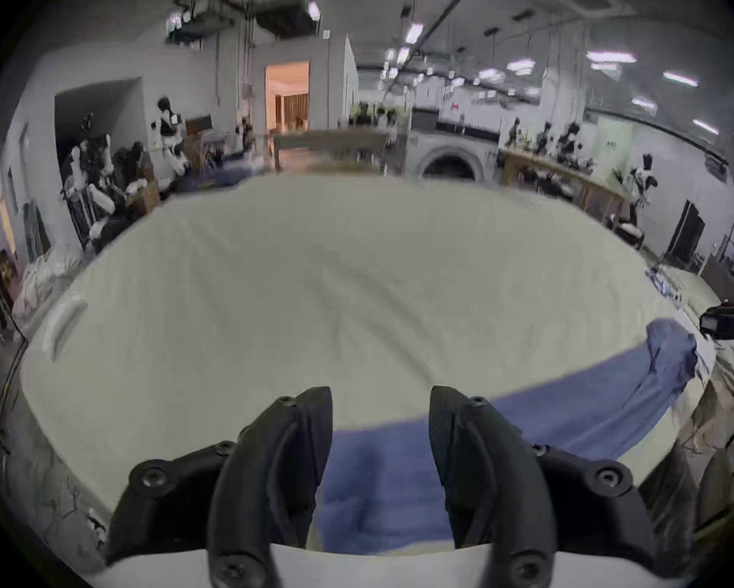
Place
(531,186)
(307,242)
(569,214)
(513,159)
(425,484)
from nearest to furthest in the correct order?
(425,484)
(307,242)
(569,214)
(513,159)
(531,186)

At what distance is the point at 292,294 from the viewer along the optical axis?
325mm

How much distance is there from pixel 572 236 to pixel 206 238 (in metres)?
1.027

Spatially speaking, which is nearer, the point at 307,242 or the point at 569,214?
the point at 307,242

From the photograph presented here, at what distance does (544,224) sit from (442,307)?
0.607 metres

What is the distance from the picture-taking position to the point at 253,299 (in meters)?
0.312

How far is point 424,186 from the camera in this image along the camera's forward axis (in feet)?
2.657

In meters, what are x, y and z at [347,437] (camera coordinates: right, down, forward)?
(-0.018, 0.125, 0.185)

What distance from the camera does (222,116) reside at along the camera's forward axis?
377.7 centimetres

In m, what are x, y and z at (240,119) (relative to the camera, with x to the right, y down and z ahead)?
(-3.004, -3.985, 4.031)

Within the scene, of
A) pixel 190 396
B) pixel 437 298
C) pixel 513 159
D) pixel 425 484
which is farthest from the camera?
pixel 513 159

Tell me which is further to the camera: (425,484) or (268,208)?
(268,208)

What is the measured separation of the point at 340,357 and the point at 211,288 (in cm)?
24.1

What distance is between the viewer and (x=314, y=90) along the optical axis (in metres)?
4.240

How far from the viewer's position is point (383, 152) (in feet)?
4.737

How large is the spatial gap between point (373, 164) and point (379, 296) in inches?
67.77

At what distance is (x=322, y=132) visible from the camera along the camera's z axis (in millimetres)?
1187

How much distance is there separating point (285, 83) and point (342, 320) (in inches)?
277.06

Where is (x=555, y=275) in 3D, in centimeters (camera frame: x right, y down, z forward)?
(38.8, -3.5, 38.8)

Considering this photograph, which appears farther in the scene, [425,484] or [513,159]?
[513,159]

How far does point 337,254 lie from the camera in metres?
0.406

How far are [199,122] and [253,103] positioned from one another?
178.9 cm

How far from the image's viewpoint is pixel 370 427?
19.2 centimetres
